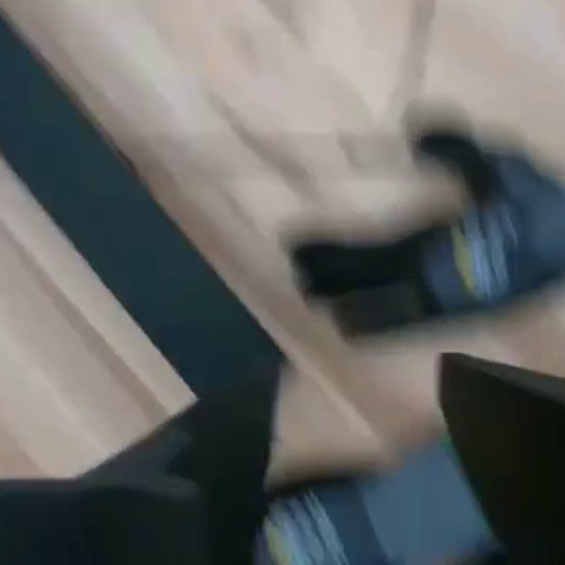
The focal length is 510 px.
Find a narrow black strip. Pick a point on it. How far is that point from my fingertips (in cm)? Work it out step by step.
Where the fingertips would meet: pixel (357, 372), depth ≈ 10.9 cm
Narrow black strip: pixel (151, 267), depth ≈ 32.7 cm
Ahead = object depth - fingertip depth = 32.7 - 10.9 = 21.8 cm
Right of the fingertips ≈ -11.1 cm
Down from the fingertips ≈ -3.0 cm
Total distance = √(ahead² + right² + down²) = √(21.8² + (-11.1)² + (-3.0)²) = 24.6 cm
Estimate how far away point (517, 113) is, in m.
0.326
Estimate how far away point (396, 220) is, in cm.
32.5
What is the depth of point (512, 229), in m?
0.311
